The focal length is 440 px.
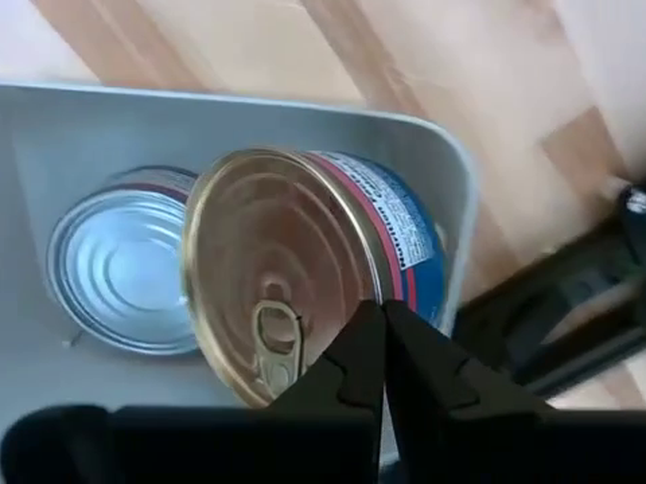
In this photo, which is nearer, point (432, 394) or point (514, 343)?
point (432, 394)

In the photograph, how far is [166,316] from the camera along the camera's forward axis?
0.221m

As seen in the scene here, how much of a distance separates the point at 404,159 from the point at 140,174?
0.407 feet

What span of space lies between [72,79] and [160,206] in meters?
0.066

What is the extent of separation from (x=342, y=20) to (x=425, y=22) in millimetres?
35

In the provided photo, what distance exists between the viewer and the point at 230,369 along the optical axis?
13.4 centimetres

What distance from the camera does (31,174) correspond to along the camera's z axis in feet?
0.692

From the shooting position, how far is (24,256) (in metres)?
0.229

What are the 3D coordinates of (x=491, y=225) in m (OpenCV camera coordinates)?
(0.087, -0.009, 0.220)

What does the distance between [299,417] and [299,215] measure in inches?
3.58

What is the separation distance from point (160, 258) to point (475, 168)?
0.158m

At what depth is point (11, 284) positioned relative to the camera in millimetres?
228

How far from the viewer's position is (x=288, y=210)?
0.125 m

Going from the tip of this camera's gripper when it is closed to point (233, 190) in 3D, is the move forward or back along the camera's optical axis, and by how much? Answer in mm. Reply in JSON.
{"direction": "forward", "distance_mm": 26}

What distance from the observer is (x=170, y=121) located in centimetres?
20.0

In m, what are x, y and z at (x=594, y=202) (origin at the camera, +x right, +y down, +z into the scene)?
(0.137, -0.020, 0.214)

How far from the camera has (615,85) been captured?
7.57 inches

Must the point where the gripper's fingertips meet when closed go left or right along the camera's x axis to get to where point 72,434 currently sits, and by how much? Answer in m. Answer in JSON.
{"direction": "left", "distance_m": 0.035}

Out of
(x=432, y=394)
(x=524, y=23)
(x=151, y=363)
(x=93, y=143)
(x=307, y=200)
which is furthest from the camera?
(x=151, y=363)

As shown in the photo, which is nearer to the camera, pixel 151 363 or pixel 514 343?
pixel 514 343

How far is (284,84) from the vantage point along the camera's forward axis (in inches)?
7.62

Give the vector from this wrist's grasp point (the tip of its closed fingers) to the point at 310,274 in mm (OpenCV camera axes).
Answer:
(-18, -9, 15)

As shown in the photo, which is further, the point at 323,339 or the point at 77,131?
the point at 77,131

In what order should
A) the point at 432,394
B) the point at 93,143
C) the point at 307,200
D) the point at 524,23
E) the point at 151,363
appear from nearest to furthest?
the point at 432,394 → the point at 307,200 → the point at 524,23 → the point at 93,143 → the point at 151,363

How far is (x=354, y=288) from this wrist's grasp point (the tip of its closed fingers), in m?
0.011

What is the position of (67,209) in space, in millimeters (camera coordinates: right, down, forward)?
(-124, -16, 217)

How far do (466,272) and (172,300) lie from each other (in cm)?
15.2
